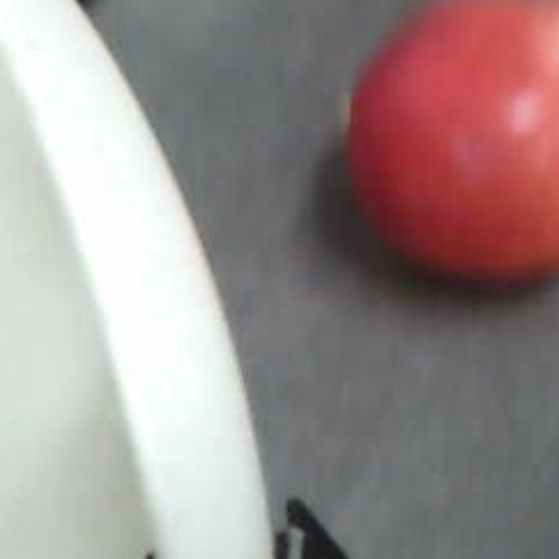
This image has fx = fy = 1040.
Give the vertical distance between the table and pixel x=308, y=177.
0.0cm

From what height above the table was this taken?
27.9cm

